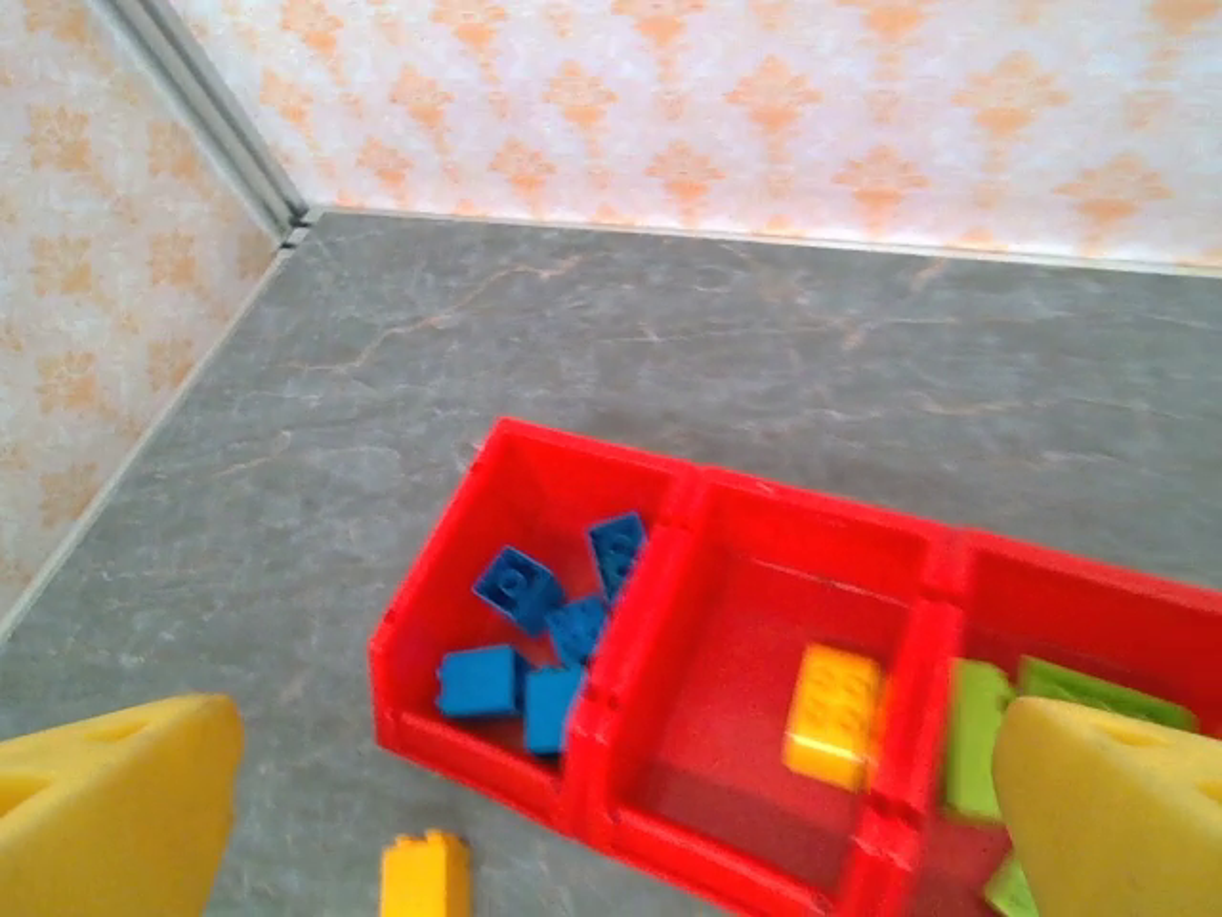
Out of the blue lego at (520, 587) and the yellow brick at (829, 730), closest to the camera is the yellow brick.
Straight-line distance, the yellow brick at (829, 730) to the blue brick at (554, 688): five inches.
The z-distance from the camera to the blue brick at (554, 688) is fifteen inches.
